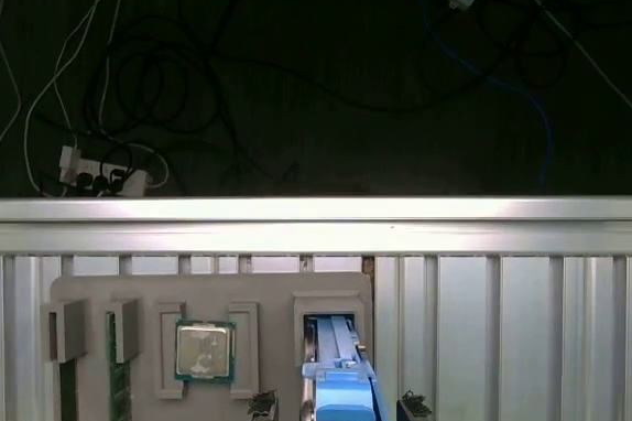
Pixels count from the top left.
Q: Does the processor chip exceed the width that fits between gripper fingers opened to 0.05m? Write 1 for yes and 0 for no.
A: 0
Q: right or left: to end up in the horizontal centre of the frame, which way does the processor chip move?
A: right
